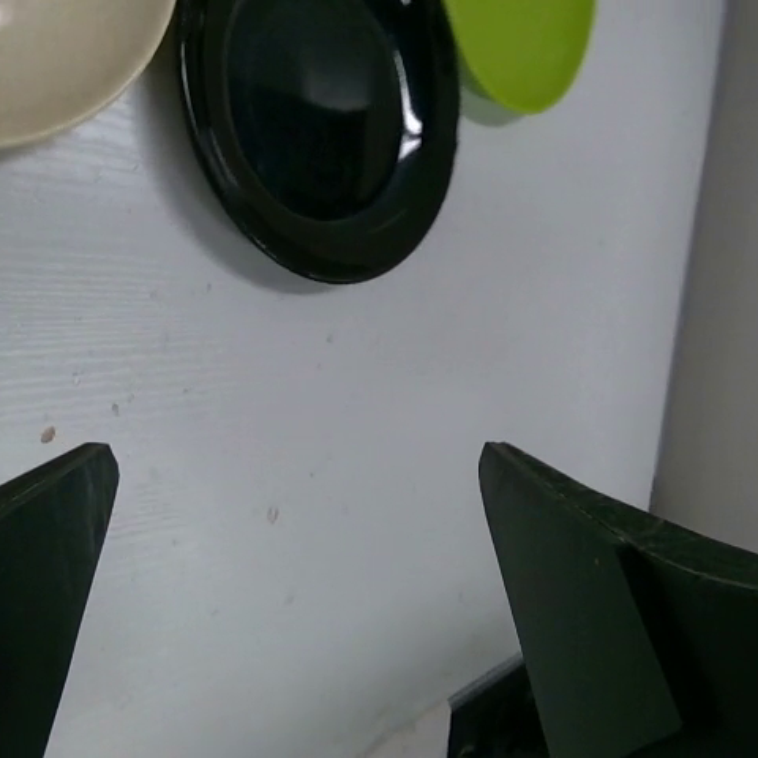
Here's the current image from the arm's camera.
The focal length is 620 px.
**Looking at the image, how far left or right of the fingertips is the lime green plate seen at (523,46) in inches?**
4.7in to the right

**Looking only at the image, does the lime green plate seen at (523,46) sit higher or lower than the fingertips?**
Higher

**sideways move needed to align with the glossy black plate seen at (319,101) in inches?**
0.3in to the right

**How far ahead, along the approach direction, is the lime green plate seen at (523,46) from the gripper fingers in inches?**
About 10.7in

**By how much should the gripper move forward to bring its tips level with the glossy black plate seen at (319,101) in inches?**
About 6.4in

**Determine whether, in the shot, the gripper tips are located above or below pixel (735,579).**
Above

